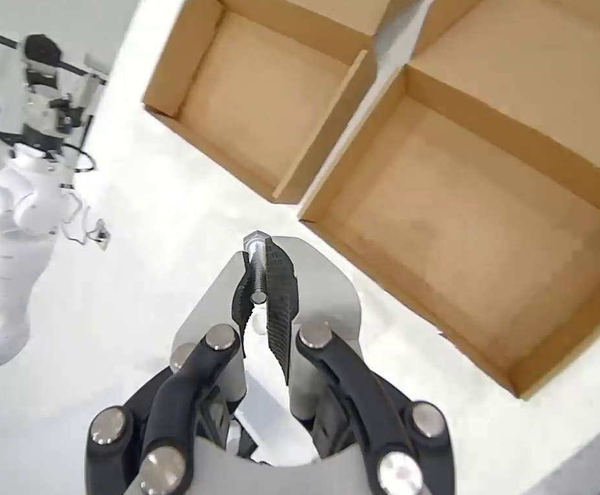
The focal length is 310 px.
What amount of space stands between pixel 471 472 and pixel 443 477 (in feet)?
1.48

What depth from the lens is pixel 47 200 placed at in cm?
46.0

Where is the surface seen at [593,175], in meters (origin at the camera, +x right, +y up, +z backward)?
(0.277, 0.068, -0.295)

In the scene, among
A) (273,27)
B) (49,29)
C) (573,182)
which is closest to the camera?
(573,182)

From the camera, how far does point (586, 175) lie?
0.30 meters

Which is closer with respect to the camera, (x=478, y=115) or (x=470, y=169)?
(x=478, y=115)

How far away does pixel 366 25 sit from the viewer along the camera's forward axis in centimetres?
37.7

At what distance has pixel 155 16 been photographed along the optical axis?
0.60 m

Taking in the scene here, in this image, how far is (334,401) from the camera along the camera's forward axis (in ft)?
0.25

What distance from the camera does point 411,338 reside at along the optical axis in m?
0.42

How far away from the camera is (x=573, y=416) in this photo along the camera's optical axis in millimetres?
339

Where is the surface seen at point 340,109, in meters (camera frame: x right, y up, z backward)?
(0.046, 0.170, -0.398)

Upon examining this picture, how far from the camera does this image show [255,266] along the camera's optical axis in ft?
0.40

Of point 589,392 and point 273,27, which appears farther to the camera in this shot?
point 273,27

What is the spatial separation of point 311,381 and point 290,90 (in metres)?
0.48

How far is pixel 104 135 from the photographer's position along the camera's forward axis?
66.0cm

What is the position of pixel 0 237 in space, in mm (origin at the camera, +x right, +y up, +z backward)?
(-457, 15, -441)

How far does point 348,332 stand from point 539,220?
1.215 ft

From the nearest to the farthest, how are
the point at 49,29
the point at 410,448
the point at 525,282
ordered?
the point at 410,448
the point at 525,282
the point at 49,29

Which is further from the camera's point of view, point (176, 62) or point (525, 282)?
point (176, 62)

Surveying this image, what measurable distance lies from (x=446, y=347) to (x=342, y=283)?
362 mm

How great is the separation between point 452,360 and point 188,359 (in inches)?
15.92

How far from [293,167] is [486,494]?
0.49m
